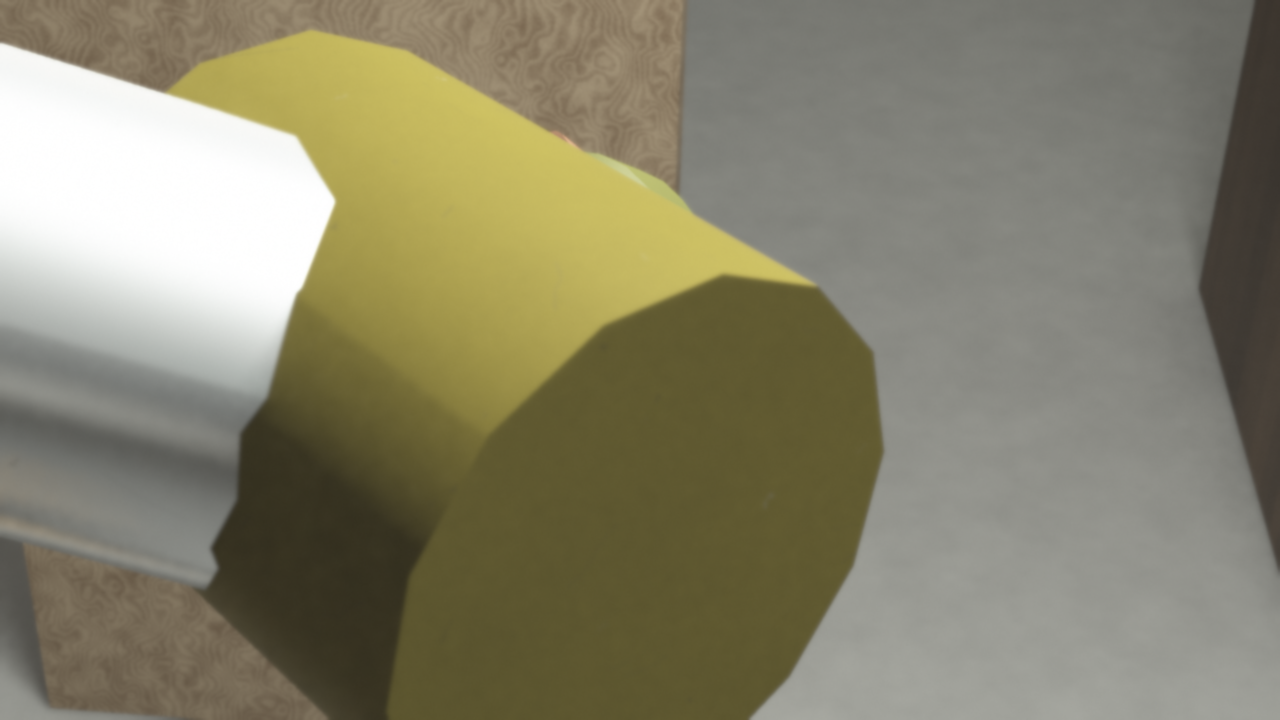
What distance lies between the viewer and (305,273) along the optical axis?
220 millimetres

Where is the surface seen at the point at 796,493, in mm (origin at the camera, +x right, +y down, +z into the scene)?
(17, 15, 235)

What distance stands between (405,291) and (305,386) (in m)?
0.014

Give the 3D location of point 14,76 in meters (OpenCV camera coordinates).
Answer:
(-0.066, -0.030, 0.223)

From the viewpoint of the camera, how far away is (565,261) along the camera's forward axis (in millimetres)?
212

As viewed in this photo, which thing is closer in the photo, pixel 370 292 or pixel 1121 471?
pixel 370 292

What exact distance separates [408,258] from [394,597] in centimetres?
3.6

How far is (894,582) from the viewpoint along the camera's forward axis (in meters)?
2.137

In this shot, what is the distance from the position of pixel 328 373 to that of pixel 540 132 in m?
0.049

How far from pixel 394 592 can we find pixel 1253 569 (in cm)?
208.4

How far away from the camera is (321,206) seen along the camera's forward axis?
0.225 m

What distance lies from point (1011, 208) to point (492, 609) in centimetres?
266.9

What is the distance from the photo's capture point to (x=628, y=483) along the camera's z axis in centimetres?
21.5

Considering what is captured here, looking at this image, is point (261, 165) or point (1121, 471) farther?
point (1121, 471)

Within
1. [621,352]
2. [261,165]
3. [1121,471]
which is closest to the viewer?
[621,352]

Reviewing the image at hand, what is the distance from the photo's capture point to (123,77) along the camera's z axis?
5.210ft

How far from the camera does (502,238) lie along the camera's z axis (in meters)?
0.215

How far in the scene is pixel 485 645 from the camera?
211 millimetres

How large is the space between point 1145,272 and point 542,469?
2565 mm

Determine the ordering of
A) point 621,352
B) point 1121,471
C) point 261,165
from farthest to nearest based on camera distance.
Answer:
point 1121,471 → point 261,165 → point 621,352

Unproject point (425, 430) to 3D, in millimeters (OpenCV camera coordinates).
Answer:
(-21, 7, 203)

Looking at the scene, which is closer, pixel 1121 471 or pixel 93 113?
pixel 93 113

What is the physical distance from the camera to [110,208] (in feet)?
0.709
